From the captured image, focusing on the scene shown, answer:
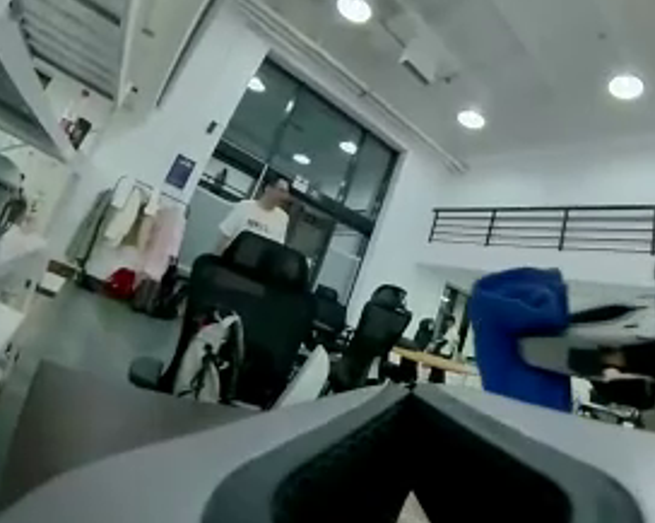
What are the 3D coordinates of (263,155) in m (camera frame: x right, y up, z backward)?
(-1.114, 1.762, -6.016)

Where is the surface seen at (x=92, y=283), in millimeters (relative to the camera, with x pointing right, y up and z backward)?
(-3165, -354, -4691)

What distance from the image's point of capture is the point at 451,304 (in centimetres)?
806.1

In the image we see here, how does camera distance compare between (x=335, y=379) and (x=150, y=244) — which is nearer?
(x=335, y=379)

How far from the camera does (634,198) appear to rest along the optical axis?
14.338ft

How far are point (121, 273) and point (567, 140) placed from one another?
7932 millimetres

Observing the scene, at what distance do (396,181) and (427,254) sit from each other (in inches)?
66.17

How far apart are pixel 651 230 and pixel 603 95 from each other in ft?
8.432

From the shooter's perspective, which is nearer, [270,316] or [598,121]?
[270,316]

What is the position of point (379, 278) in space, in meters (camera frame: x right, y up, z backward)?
(1.001, -0.343, -7.113)

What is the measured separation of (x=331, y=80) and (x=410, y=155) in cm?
232.4

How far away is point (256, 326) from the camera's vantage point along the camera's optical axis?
1.420 meters

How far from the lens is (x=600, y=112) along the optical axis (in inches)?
196.73

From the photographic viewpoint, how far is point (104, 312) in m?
4.235

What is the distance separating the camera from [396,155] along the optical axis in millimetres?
7349

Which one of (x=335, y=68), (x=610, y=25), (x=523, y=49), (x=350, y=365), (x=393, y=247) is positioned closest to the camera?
(x=350, y=365)

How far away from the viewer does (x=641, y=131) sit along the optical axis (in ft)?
15.363

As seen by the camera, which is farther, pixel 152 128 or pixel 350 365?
pixel 152 128

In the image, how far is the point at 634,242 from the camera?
419.8 centimetres

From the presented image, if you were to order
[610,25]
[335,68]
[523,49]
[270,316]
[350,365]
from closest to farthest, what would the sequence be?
[270,316] → [350,365] → [610,25] → [523,49] → [335,68]

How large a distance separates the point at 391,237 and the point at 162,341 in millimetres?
4580

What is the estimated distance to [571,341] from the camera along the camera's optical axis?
8.27 inches

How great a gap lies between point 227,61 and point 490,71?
4536 mm
